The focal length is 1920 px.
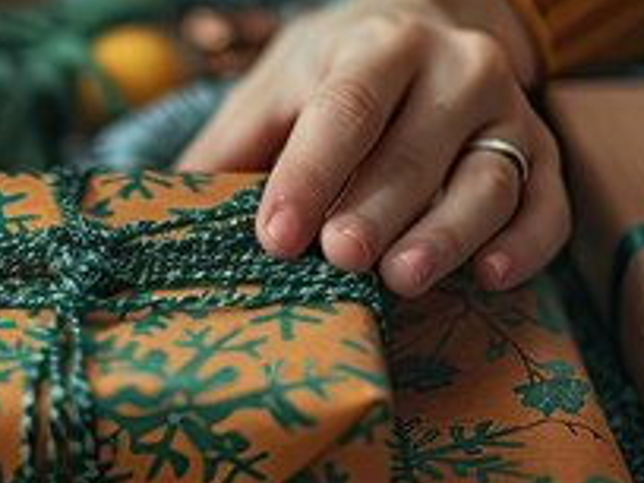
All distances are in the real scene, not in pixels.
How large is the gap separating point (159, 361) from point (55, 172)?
0.42 ft

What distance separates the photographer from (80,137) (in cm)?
88

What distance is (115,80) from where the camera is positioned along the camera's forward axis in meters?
0.89

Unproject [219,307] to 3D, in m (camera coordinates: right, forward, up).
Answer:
(-0.03, 0.62, -0.02)

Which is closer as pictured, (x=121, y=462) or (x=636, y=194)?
(x=121, y=462)

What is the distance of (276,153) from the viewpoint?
0.76 m

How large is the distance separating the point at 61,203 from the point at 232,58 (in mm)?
276

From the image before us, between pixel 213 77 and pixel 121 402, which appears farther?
pixel 213 77

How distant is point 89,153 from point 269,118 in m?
0.13

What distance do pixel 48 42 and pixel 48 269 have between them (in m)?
0.30

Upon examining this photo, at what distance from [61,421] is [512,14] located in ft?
1.27

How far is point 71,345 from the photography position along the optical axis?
0.59 meters

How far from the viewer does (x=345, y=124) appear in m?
0.69

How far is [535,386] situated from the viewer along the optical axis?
683mm

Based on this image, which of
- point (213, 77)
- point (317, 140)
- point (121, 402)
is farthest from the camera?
point (213, 77)

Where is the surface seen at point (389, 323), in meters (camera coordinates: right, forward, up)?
(0.02, 0.71, -0.03)

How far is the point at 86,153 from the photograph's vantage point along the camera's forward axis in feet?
2.82

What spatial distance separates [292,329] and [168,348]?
1.6 inches

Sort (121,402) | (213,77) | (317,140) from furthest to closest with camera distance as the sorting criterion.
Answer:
1. (213,77)
2. (317,140)
3. (121,402)

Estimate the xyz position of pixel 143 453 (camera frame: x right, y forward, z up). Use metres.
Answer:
(-0.05, 0.58, -0.06)

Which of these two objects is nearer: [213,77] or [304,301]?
[304,301]

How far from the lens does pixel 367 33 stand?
0.75 meters

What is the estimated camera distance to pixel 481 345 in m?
0.70
